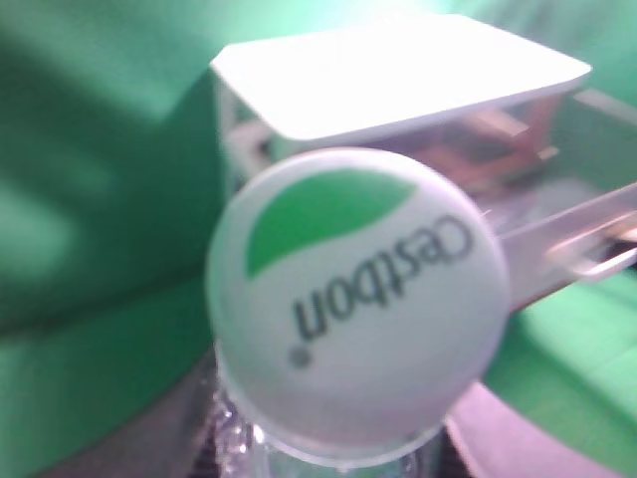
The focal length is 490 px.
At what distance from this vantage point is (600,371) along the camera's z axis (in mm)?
556

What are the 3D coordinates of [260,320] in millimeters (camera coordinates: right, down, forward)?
(-7, 12, 62)

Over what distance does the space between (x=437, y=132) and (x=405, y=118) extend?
0.208 feet

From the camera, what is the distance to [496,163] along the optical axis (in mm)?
530

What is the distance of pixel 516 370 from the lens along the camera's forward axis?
21.87 inches

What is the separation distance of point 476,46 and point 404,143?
195 millimetres

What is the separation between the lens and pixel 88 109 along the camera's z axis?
495mm

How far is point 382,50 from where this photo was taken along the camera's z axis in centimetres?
53.7

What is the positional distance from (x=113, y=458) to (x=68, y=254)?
22.29 inches

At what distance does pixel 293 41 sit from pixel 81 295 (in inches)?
15.56

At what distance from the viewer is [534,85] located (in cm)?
48.2

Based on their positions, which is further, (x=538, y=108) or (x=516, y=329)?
(x=516, y=329)

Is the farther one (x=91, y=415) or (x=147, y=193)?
(x=147, y=193)

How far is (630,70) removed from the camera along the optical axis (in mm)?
687

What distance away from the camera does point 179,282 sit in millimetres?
661

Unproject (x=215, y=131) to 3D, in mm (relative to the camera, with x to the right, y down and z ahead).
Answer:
(-122, -108, 581)

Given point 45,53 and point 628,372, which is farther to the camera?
point 628,372

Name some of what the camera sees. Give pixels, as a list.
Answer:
- bottle cap [358, 299]
